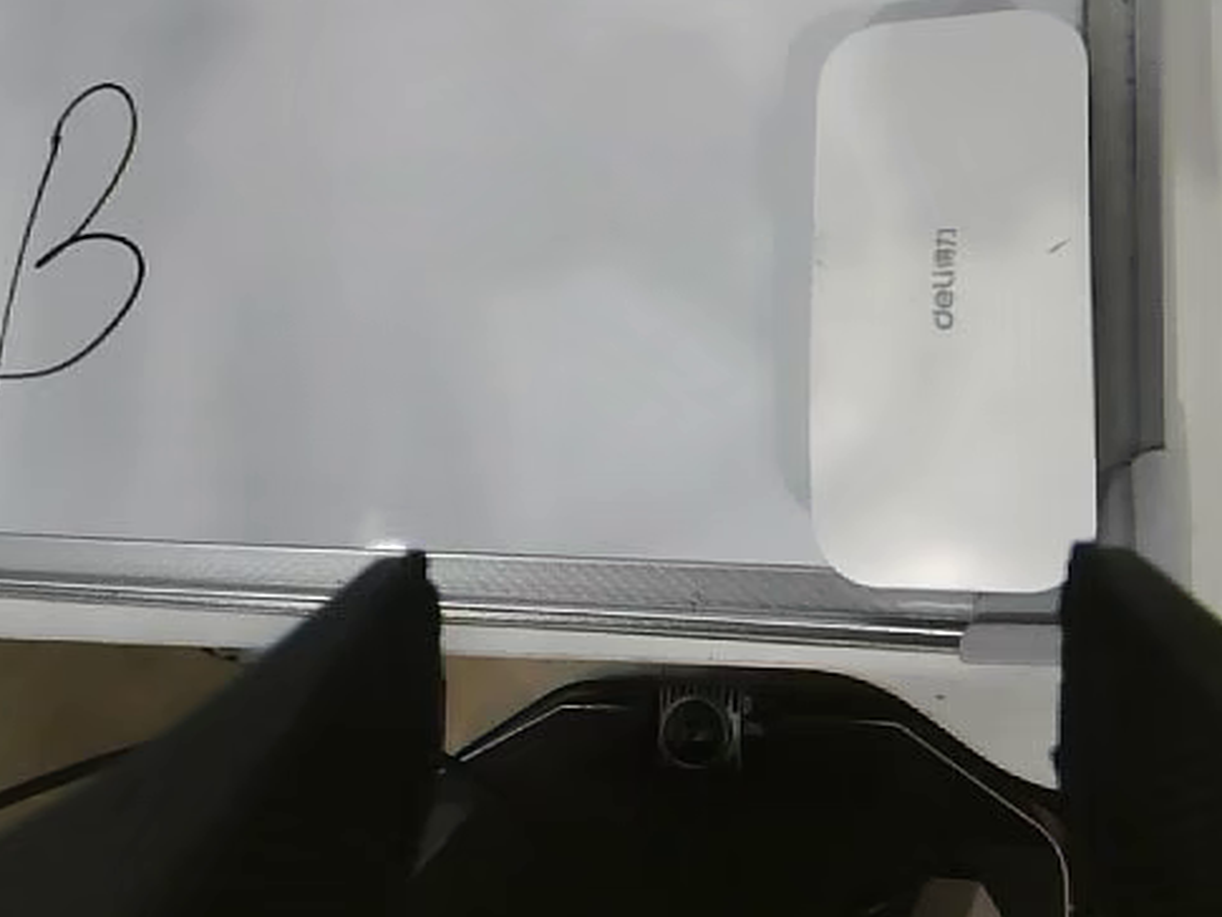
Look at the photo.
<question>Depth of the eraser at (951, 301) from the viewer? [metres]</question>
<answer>0.270 metres</answer>
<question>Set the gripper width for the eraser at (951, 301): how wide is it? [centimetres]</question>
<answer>6.1 centimetres</answer>
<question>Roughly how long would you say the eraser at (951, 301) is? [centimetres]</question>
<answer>13.3 centimetres</answer>
